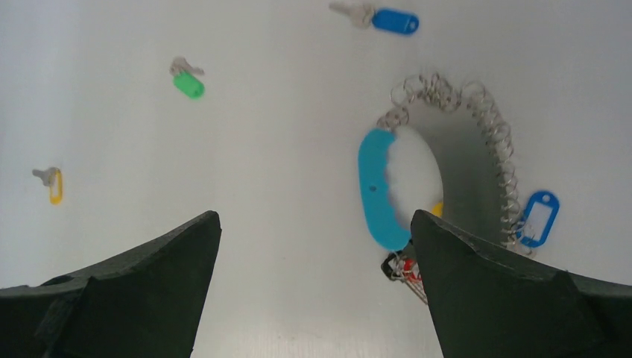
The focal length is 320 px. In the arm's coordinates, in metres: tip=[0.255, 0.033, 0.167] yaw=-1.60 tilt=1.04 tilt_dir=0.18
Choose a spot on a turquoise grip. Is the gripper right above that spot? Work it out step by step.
Turquoise grip: pixel (389, 234)
Going straight down, the gripper lands at: (372, 215)
Offset right in the picture ≈ 0.015 m
Offset up in the picture ≈ -0.017 m
Picture right, in the arm's axes = (cos(yaw), sin(yaw)) = (cos(-1.60), sin(-1.60)) = (-0.029, -1.000)
Picture up, in the arm's axes = (-sin(yaw), cos(yaw)) = (1.000, -0.029)
Move = offset right × picture right + offset up × picture up = 0.015 × (-0.029, -1.000) + (-0.017) × (1.000, -0.029) = (-0.017, -0.015) m
New position = tip + move = (0.255, 0.033) + (-0.017, -0.015) = (0.238, 0.018) m
Length of the move = √((-0.017)² + (-0.015)²) = 0.023 m
Lined up (within 0.02 m)? 0.023 ≥ 0.02, so no
